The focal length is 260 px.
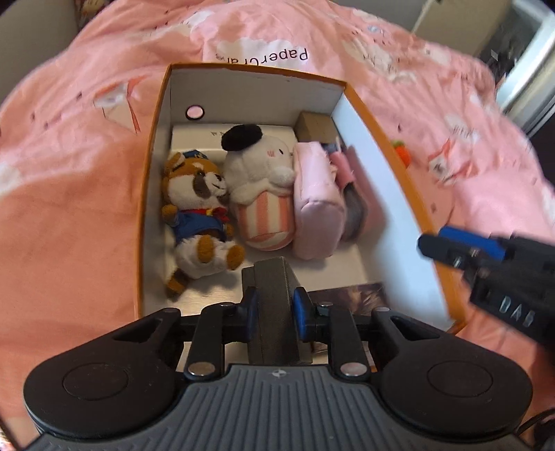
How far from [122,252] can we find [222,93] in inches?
7.96

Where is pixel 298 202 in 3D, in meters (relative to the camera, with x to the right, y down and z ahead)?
(0.016, -0.023, 0.207)

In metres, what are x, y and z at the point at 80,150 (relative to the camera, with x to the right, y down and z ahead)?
(-0.197, -0.082, 0.193)

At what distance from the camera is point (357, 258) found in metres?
0.288

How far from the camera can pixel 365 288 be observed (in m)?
0.248

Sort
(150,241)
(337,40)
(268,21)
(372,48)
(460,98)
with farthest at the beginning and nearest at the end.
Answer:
(460,98)
(372,48)
(337,40)
(268,21)
(150,241)

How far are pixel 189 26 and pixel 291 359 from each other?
613mm

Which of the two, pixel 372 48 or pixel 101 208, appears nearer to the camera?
pixel 101 208

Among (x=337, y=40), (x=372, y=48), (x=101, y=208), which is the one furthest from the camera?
(x=372, y=48)

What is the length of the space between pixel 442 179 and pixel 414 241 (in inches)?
11.17

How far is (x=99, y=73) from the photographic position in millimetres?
269

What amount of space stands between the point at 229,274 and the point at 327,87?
247 millimetres

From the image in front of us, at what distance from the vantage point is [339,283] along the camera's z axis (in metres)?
0.268

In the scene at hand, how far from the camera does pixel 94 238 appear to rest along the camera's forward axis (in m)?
0.178

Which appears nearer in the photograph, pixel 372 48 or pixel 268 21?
pixel 268 21

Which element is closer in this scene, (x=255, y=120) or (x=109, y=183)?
(x=109, y=183)

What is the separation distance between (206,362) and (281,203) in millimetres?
179

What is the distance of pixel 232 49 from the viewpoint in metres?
0.378

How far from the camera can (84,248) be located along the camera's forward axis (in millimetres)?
167

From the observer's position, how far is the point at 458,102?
59.4 centimetres

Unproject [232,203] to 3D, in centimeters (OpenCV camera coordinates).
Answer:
(-4.3, -2.7, 24.1)

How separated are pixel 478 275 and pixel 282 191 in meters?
0.170

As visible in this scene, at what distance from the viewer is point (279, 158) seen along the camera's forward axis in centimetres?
23.1
